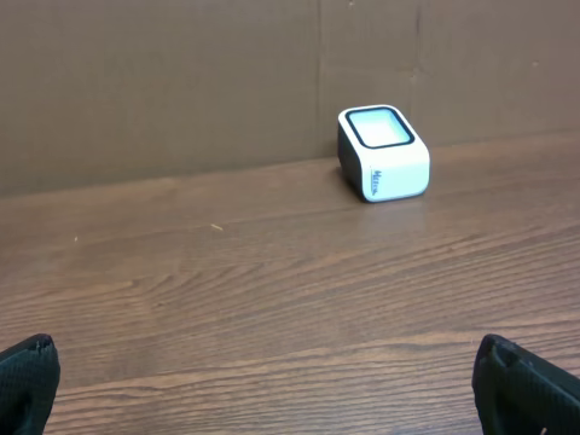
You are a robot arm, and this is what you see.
1. In three-dimensional space, how far apart are the spot at (x=372, y=125) and the spot at (x=254, y=342), in cm? Roughly is fine.
34 centimeters
2. In three-dimensional space, how far apart are the spot at (x=125, y=169) and the spot at (x=40, y=114), in cm? Roughly is fine.
14 centimeters
3. In three-dimensional space, how far apart are the spot at (x=509, y=254) and the spot at (x=129, y=279), in cm? Roughly is fine.
38 centimeters
4. How far back is the spot at (x=40, y=114) relative to the spot at (x=129, y=279), as seen by the camera, in cm? Roughly is fine.
17 centimeters
5. camera to the spot at (x=372, y=125) longer than camera to the spot at (x=125, y=169)?
no
6. Farther one, the spot at (x=254, y=342) or the spot at (x=489, y=349)?
the spot at (x=254, y=342)
7. Depth to the spot at (x=509, y=254), please. I need it in cm. Roughly is fine.
41 centimeters
